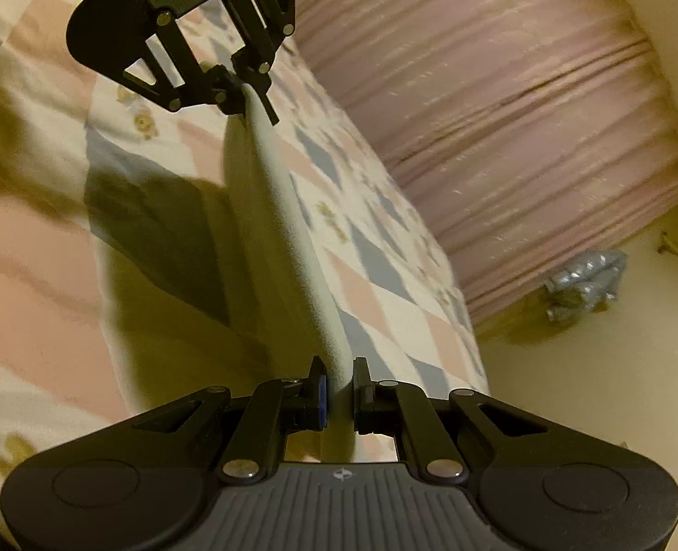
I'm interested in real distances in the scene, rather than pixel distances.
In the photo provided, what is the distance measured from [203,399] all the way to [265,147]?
105 millimetres

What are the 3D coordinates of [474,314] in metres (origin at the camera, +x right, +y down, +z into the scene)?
(0.911, 0.255, 2.172)

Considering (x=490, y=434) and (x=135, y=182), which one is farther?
(x=135, y=182)

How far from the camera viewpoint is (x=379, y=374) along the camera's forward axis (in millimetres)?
418

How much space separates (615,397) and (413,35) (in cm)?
229.1

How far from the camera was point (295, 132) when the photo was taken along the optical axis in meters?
0.674

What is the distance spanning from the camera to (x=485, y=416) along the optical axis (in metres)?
0.072

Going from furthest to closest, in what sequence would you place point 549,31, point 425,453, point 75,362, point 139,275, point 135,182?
point 549,31
point 135,182
point 139,275
point 75,362
point 425,453

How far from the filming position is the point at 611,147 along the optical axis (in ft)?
5.056

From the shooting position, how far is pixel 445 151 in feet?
5.985

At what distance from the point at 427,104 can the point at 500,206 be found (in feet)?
2.475

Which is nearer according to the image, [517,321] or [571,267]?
[571,267]

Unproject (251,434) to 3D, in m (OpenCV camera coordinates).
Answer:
(-0.019, 0.034, 0.066)

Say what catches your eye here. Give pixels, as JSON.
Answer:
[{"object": "garment", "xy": [272, 236]}]

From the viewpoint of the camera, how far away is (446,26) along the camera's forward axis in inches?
59.73

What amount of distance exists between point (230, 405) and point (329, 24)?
7.128 feet

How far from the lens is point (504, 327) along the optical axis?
7.164ft

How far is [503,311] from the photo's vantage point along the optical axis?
213.7 cm
